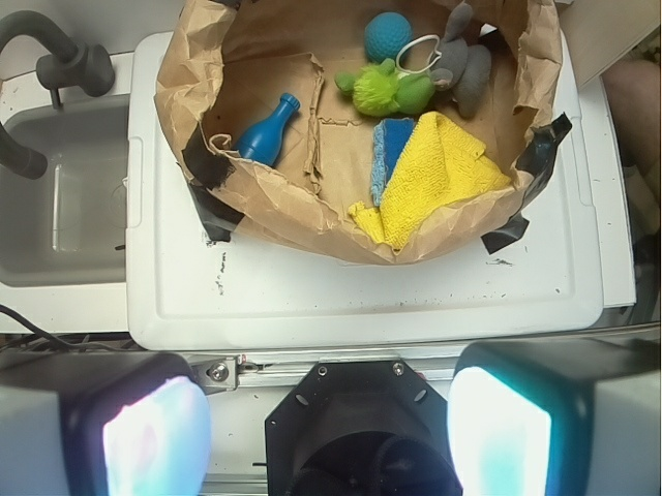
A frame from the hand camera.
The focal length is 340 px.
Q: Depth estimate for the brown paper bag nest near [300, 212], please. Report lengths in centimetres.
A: approximately 16.8 cm
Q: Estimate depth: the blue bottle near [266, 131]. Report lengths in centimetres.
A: approximately 27.1 cm
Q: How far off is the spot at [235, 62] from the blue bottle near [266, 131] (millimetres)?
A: approximately 87 mm
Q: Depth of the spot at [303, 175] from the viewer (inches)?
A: approximately 11.1 in
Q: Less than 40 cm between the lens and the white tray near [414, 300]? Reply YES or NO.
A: YES
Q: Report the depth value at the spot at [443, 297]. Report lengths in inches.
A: approximately 11.0 in
